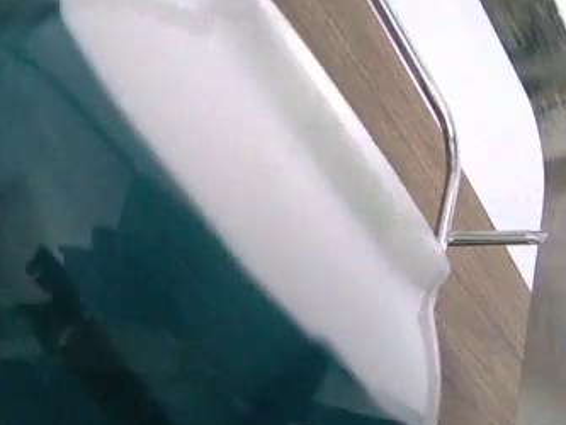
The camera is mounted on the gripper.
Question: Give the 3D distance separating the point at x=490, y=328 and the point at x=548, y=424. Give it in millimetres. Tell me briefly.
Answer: Approximately 275 mm.

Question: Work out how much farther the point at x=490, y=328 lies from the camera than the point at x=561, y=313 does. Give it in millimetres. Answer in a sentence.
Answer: It's 252 mm deeper.

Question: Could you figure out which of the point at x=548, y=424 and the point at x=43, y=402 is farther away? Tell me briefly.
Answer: Looks like the point at x=548, y=424.

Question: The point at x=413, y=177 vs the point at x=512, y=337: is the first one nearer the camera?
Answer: Yes.

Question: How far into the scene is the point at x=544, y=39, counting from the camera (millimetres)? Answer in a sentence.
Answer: It's about 167 mm away.

